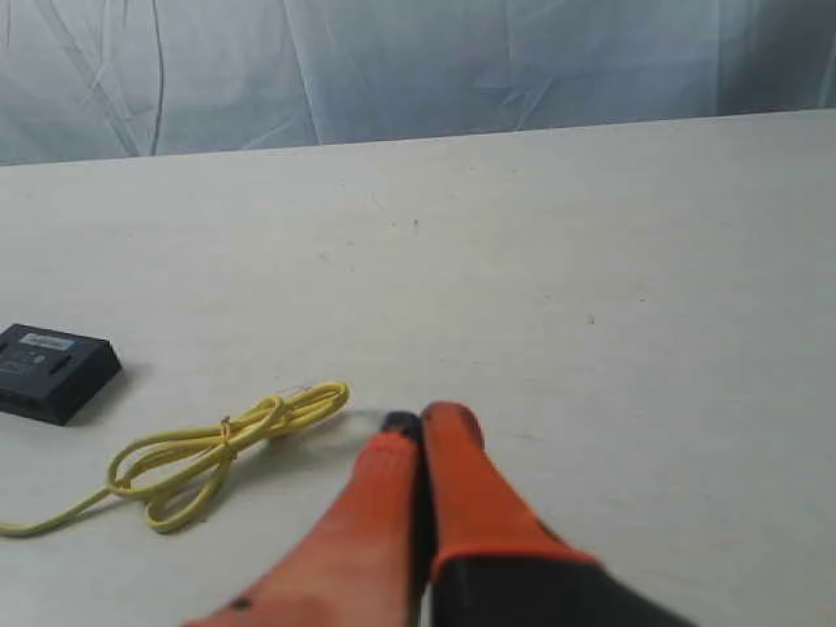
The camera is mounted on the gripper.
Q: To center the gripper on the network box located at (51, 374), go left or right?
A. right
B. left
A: B.
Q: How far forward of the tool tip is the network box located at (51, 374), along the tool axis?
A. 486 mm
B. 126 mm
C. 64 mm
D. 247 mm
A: D.
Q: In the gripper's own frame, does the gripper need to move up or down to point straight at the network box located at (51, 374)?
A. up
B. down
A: B.
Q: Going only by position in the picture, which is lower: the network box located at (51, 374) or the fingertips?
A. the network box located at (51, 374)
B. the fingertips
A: B.
